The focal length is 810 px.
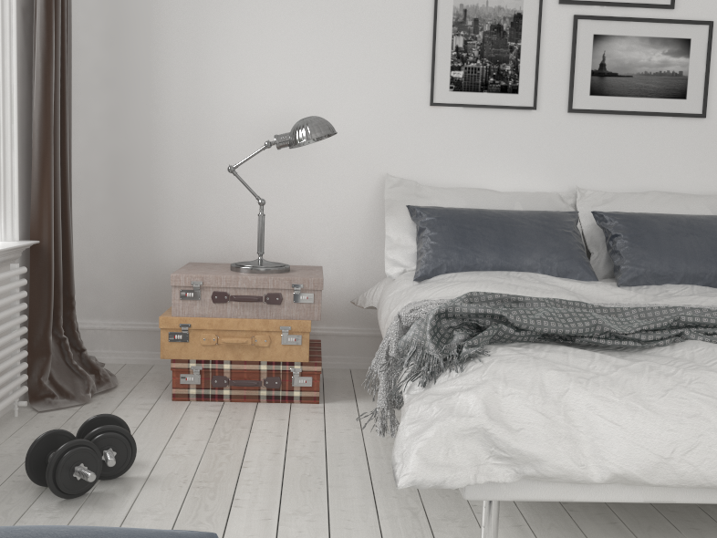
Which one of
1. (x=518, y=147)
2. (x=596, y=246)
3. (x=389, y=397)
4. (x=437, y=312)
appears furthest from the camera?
(x=518, y=147)

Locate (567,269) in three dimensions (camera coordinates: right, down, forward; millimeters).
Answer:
(913, 2, 3534)

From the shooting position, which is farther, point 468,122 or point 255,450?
point 468,122

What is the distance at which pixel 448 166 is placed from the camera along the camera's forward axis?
4149mm

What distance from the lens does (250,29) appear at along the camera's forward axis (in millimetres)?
4020

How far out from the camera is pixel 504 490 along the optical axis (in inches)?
77.1

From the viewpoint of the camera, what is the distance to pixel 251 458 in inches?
110

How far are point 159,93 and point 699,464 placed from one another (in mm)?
3092

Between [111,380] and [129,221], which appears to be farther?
[129,221]

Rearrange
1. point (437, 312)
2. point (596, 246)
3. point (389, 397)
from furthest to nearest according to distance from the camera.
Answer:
1. point (596, 246)
2. point (389, 397)
3. point (437, 312)

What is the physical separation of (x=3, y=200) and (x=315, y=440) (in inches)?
62.3

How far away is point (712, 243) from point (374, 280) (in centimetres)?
161

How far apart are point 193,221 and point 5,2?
52.9 inches

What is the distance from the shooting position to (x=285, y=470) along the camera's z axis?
270cm

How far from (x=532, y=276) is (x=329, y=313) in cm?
118

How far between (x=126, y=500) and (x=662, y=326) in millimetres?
1669

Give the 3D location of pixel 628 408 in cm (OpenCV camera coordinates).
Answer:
(64, 33, 193)

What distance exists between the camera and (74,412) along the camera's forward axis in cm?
327

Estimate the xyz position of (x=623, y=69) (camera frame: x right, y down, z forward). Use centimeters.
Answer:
(135, -102, 414)

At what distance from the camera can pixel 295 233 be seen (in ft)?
13.6

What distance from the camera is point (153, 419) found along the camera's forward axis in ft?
10.5

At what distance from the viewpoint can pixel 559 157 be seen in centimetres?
417
